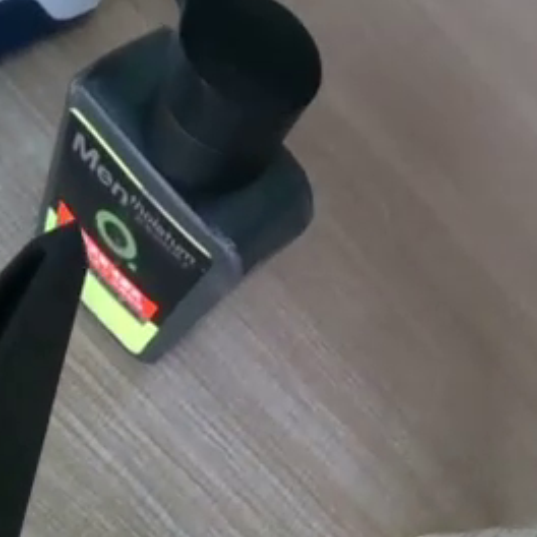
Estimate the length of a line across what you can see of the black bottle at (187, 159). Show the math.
Actual size: about 6.3 cm
Opposite edges: (70, 96), (307, 225)
Apparent size = sqrt((307 - 70)^2 + (225 - 96)^2) = 270 px
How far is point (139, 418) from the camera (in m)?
0.21
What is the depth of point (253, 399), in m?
0.23
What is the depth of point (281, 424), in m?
0.23
